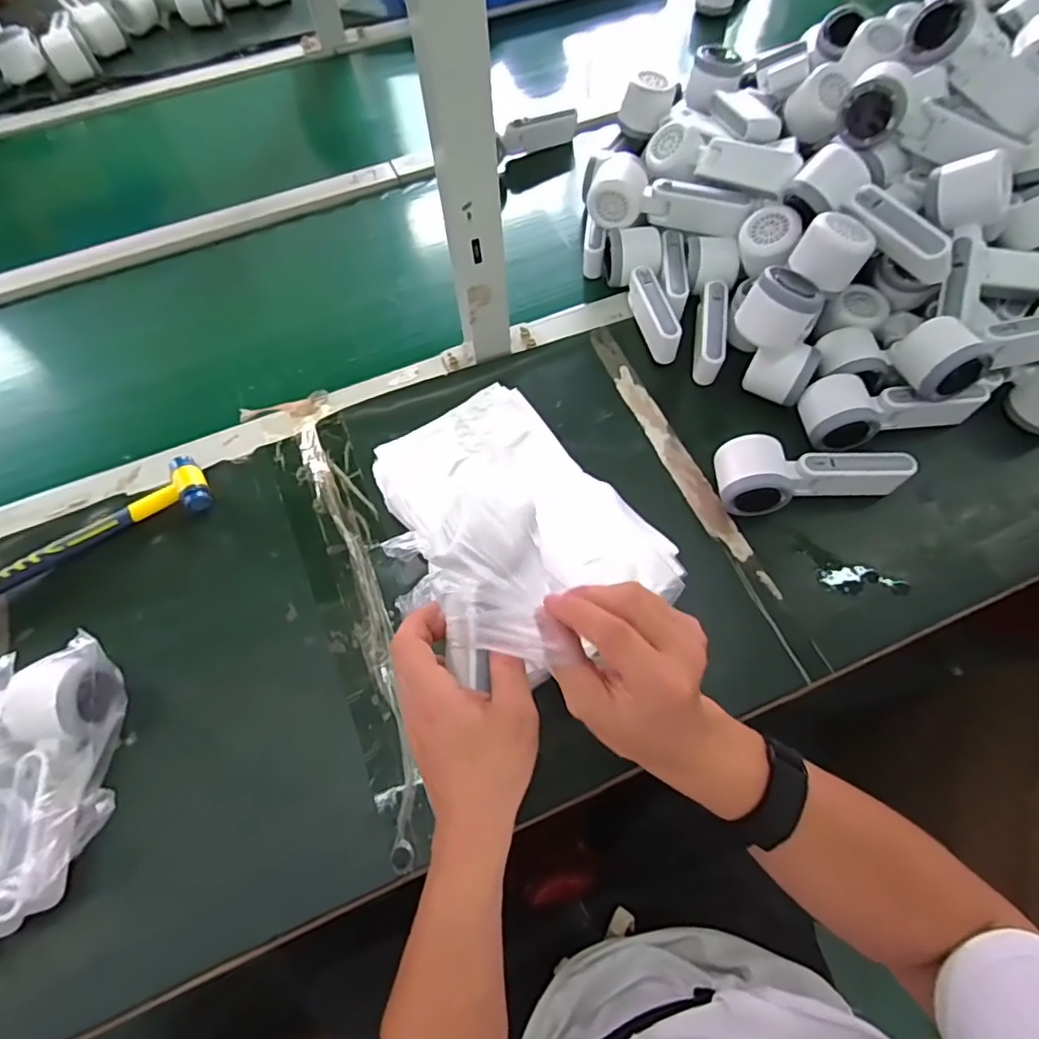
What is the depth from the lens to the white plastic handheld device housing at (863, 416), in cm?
55.9
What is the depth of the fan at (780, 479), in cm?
52.6
